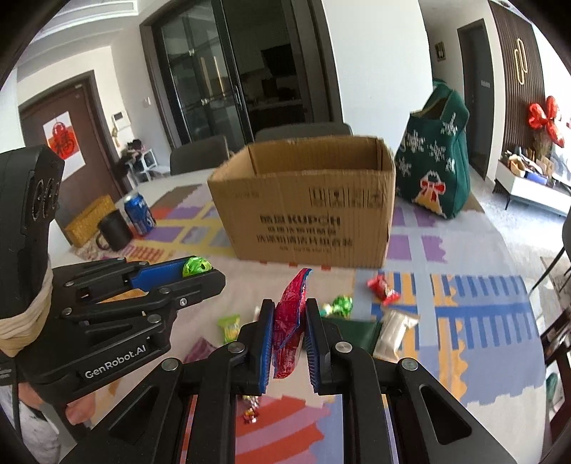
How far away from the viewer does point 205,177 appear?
2.554 feet

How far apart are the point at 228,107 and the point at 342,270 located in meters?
1.73

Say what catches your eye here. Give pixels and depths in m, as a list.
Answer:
- tabletop [463,250]: 0.283 m

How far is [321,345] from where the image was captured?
7.7 cm

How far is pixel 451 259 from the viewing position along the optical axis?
27.8cm

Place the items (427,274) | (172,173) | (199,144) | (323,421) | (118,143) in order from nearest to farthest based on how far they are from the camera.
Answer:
(323,421), (427,274), (199,144), (172,173), (118,143)

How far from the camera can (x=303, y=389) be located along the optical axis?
195 millimetres

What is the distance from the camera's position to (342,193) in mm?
227

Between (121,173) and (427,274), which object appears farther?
(121,173)

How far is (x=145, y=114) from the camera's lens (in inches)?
60.27

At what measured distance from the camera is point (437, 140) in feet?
0.95

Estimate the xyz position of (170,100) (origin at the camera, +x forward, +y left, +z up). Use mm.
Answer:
(1473, 1090, 1334)

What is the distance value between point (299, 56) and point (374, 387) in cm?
178.9

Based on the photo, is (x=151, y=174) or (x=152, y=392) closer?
(x=152, y=392)

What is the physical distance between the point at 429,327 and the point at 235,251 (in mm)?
302

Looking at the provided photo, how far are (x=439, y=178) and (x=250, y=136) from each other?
1582 millimetres

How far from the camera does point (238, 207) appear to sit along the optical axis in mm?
281

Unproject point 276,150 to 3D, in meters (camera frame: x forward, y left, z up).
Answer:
(0.357, 0.022, 0.166)
